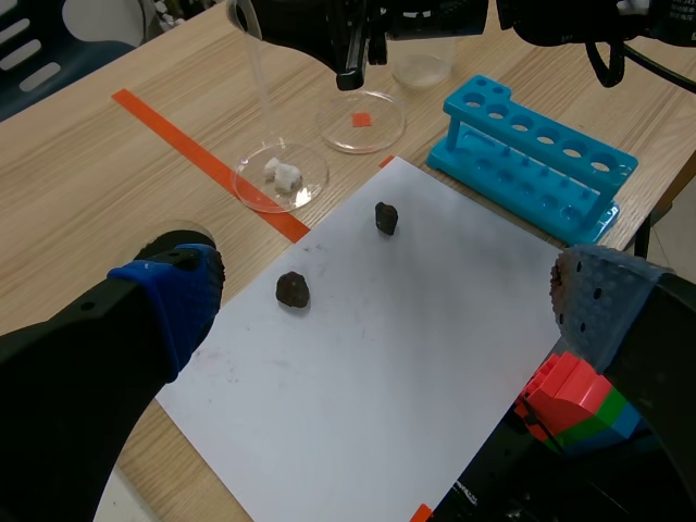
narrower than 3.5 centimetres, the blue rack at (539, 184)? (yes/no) No
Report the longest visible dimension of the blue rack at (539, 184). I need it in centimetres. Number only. 16.1
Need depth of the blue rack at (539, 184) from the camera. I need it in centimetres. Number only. 37.1
